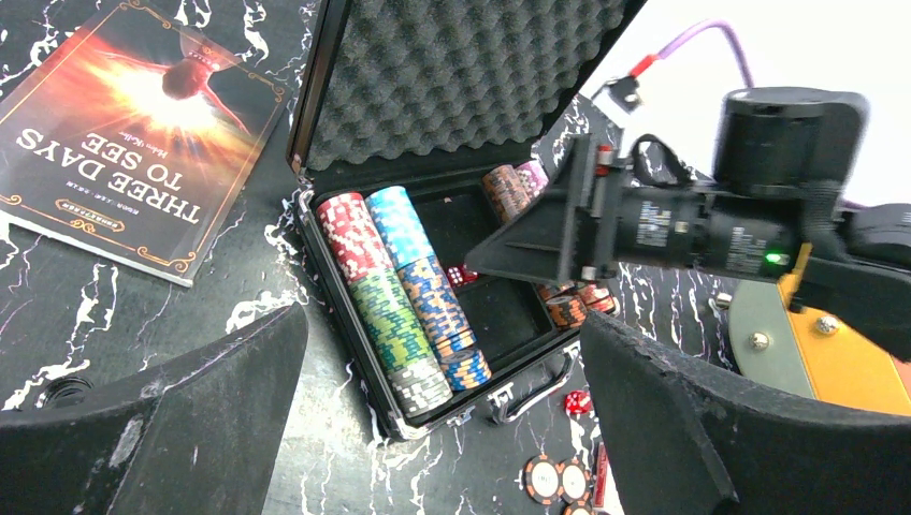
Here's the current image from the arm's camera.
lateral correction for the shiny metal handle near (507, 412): right
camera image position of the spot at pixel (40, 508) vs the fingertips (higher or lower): lower
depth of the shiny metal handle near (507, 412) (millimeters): 420
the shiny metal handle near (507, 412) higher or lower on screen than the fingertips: lower
